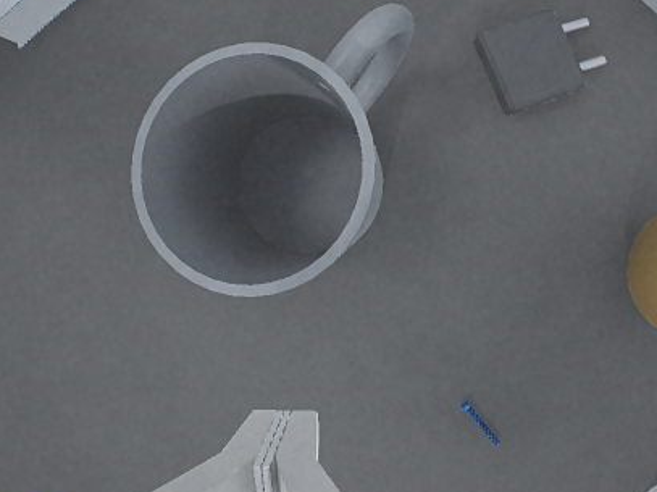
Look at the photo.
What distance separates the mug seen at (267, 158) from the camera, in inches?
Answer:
8.5
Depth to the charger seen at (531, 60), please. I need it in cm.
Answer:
18.6
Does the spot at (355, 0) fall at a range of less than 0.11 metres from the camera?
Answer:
No
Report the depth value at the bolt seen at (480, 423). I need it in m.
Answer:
0.213
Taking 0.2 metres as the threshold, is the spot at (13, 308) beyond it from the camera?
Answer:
Yes
